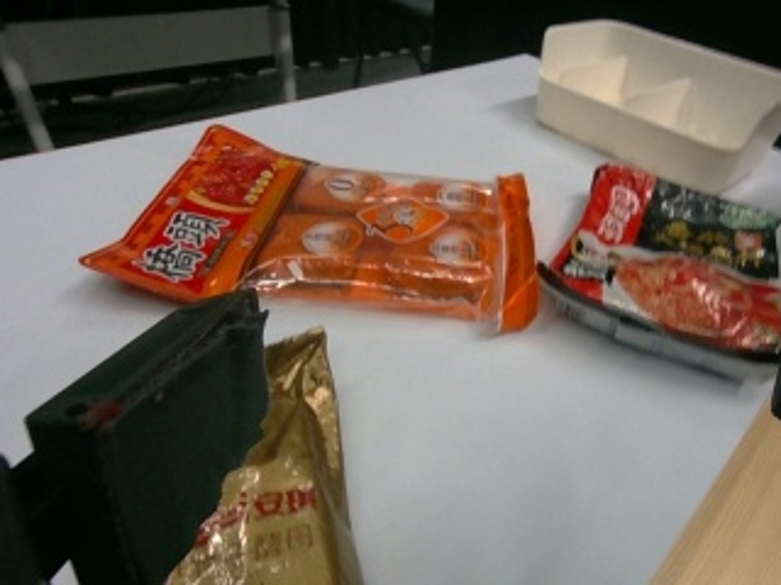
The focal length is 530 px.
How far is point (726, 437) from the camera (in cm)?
27.4
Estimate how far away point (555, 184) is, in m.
0.472
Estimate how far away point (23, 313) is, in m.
0.278
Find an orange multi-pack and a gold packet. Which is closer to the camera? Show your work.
Orange multi-pack: pixel (279, 225), depth ≈ 33.9 cm
Gold packet: pixel (274, 537), depth ≈ 18.8 cm
Comparison: 18.8 < 33.9
Closer: gold packet
